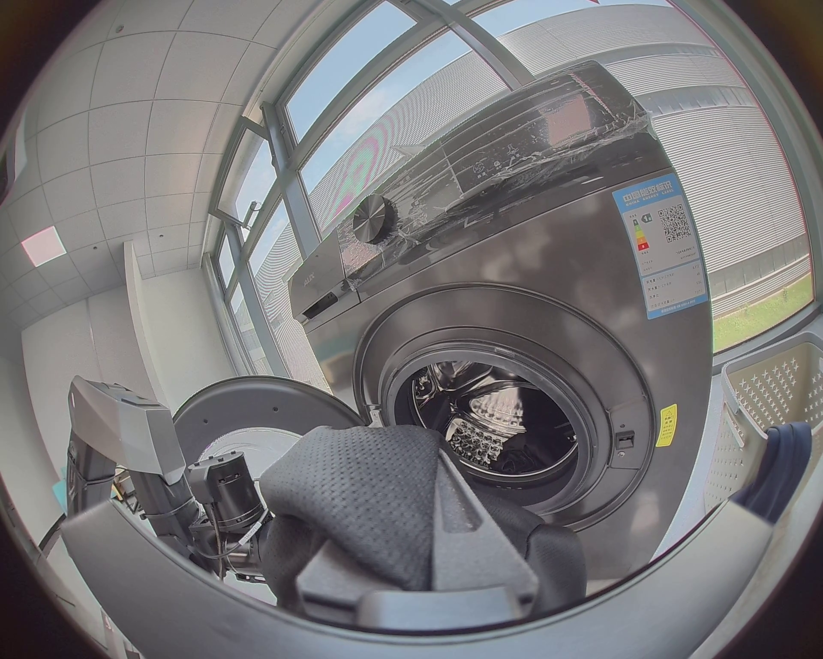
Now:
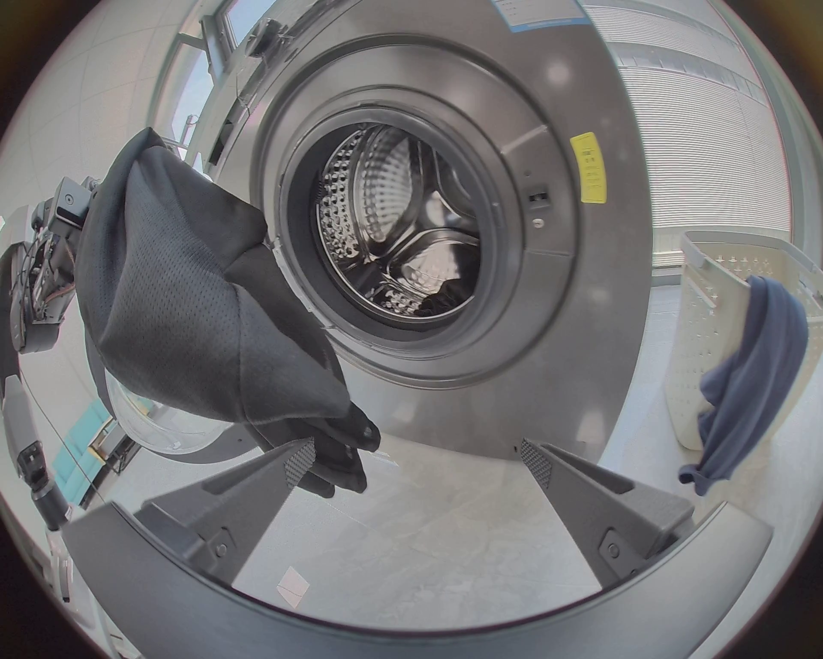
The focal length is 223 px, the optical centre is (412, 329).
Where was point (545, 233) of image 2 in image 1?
[624, 459]
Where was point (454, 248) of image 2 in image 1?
[520, 395]
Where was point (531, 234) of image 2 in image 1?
[614, 459]
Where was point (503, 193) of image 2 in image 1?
[601, 437]
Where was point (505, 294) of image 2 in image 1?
[587, 489]
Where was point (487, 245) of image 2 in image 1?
[581, 464]
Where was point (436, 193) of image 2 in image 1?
hidden
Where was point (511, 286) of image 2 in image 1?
[592, 485]
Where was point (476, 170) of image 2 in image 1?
[585, 423]
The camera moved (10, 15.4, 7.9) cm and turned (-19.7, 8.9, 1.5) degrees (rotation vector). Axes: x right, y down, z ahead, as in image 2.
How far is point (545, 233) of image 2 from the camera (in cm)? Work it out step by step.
In image 1: (624, 459)
Lens distortion: too large to triangulate
Depth by eye ≈ 16.6 cm
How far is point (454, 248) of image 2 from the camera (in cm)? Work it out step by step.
In image 1: (520, 395)
Lens distortion: too large to triangulate
Depth by eye ≈ 50.4 cm
